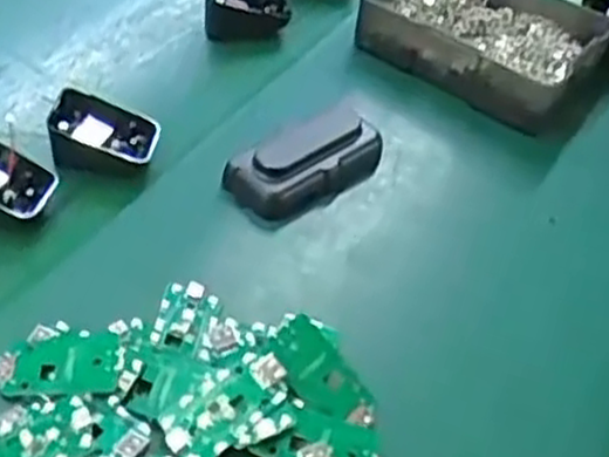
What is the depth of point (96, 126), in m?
0.556
